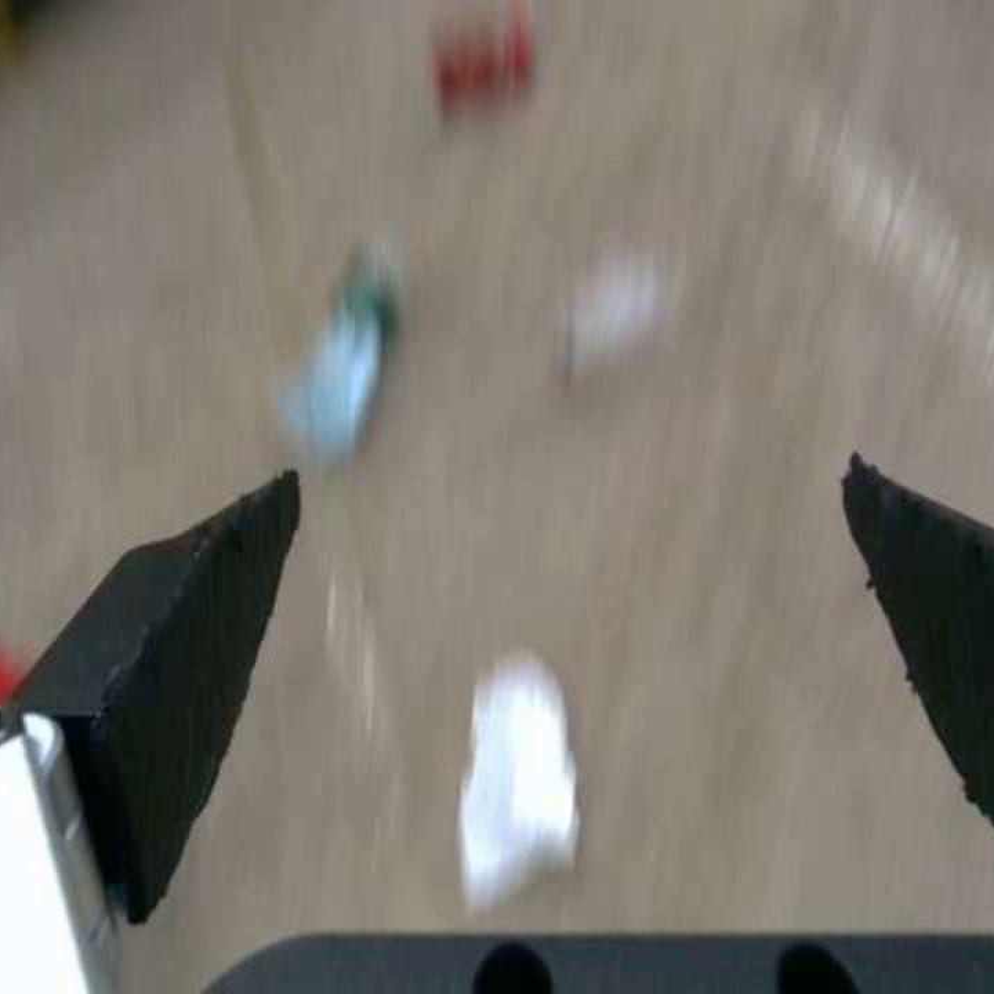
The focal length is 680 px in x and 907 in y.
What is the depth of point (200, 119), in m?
0.974
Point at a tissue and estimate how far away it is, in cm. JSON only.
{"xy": [521, 780], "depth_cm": 47.3}
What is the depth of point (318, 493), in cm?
63.7
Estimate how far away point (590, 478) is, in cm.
54.8
